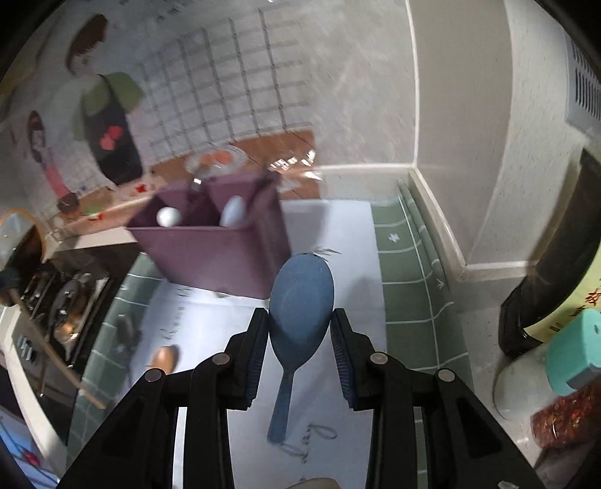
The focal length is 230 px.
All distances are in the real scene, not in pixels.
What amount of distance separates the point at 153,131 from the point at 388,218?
407 millimetres

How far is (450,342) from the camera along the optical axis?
155mm

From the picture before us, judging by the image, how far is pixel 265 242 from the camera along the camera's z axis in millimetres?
206

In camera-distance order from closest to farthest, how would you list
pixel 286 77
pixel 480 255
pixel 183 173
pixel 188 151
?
pixel 480 255
pixel 286 77
pixel 188 151
pixel 183 173

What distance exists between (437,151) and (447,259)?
124mm

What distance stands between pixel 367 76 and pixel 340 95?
0.046 metres

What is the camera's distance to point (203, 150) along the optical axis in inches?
12.72

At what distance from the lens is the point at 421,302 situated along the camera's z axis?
0.207m

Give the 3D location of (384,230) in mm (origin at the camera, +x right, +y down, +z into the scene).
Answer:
(113, -33, 291)

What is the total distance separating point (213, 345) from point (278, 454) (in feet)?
0.421

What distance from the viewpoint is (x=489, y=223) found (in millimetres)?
132

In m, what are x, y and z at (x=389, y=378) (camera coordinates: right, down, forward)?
(0.030, 0.041, 0.065)

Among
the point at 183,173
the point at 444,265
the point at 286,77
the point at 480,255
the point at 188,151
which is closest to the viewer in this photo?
the point at 480,255

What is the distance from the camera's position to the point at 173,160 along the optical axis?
0.338 meters

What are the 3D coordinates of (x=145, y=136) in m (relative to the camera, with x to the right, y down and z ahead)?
(-0.271, -0.210, 0.301)

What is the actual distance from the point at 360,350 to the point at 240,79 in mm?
330

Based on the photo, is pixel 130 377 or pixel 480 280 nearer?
pixel 480 280

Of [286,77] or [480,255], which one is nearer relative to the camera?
[480,255]

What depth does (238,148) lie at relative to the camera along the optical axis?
1.044 feet

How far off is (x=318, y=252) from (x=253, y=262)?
0.102 metres

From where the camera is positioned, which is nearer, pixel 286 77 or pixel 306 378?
pixel 306 378

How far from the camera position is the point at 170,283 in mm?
289

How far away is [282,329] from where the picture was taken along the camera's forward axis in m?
0.111
